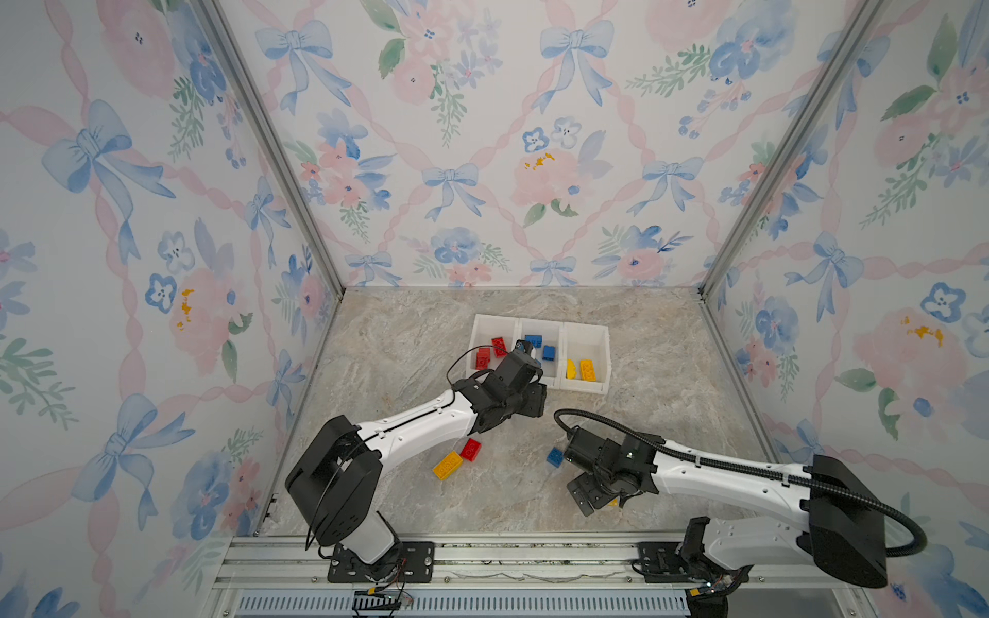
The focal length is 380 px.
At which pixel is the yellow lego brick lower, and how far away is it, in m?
(451, 462), 0.867 m
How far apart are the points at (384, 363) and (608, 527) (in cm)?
68.2
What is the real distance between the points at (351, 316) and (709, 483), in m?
1.016
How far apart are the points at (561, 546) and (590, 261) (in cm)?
79.1
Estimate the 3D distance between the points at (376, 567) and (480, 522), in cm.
23.2
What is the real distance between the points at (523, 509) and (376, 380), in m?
0.496
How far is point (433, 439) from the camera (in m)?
0.541
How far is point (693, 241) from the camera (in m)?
1.131
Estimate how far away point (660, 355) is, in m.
1.075
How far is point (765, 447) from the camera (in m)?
0.929
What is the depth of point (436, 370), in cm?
104.6
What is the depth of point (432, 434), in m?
0.531
